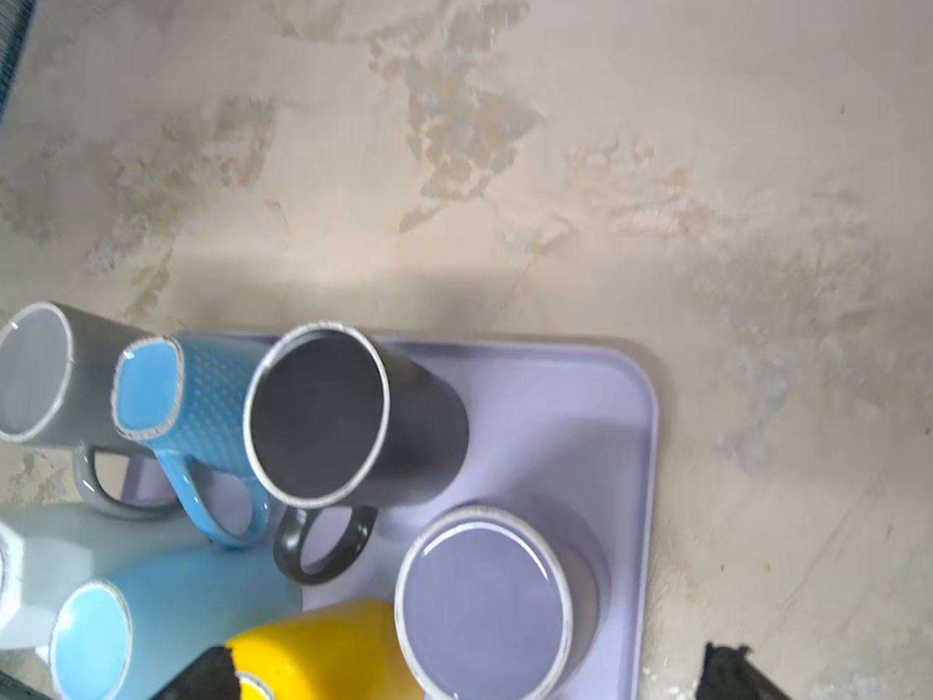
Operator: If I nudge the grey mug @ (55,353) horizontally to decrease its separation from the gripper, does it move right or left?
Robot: right
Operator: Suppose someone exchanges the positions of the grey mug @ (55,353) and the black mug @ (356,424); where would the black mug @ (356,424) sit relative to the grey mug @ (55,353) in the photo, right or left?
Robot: left
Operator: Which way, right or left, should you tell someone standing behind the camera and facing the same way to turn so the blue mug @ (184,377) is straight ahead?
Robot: left
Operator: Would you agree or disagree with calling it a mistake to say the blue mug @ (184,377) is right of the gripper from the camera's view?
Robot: agree
